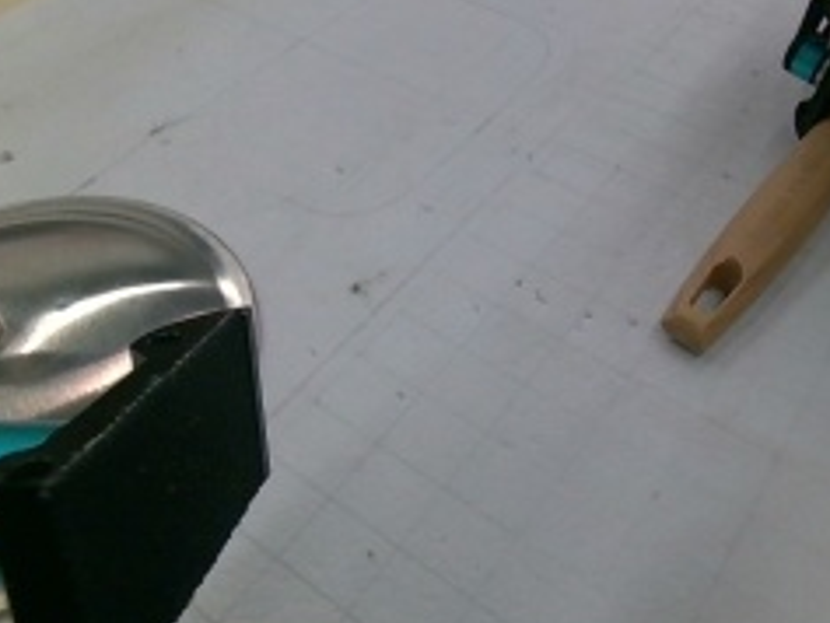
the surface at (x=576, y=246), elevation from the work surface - 0.0 cm
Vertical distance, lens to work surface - 19.1 cm
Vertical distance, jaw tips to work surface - 9.8 cm
